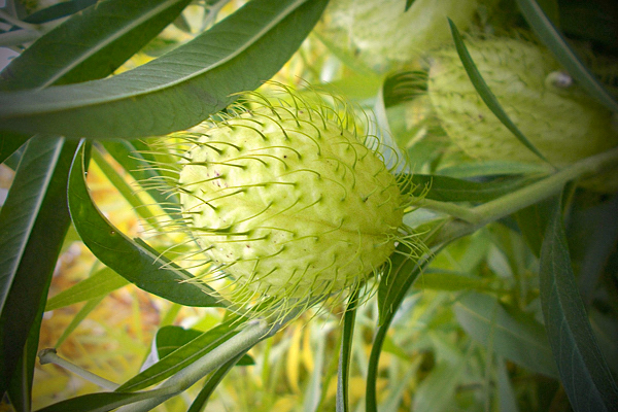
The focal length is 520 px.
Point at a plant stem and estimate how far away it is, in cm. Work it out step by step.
Position in the image: (74, 369)
Opposite edges: (38, 352), (115, 387)
Span in pixels = √((115 − 38)² + (387 − 352)²) = 85 px
True span ≈ 2.4 cm
Distance from the camera = focal length × true span / span in pixels = 520 × 2.4 / 85 = 14.7 cm
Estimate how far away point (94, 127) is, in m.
0.10
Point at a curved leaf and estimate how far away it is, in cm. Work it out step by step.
Position in the image: (129, 249)
Opposite edges: (69, 196), (219, 305)
Span in pixels = √((219 − 69)² + (305 − 196)²) = 185 px
True span ≈ 5.3 cm
Distance from the camera = focal length × true span / span in pixels = 520 × 5.3 / 185 = 14.9 cm
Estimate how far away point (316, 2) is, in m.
0.15
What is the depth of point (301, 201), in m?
0.12
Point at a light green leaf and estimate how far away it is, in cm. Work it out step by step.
Position in the image: (180, 357)
Opposite edges: (118, 391), (238, 329)
Span in pixels = √((238 − 118)² + (391 − 329)²) = 135 px
True span ≈ 3.8 cm
Distance from the camera = focal length × true span / span in pixels = 520 × 3.8 / 135 = 14.6 cm
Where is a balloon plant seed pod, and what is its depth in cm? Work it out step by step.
Position in the image: (288, 199)
Opposite edges: (165, 143), (422, 250)
Span in pixels = √((422 − 165)² + (250 − 143)²) = 278 px
True span ≈ 7.0 cm
Distance from the camera = focal length × true span / span in pixels = 520 × 7.0 / 278 = 13.1 cm
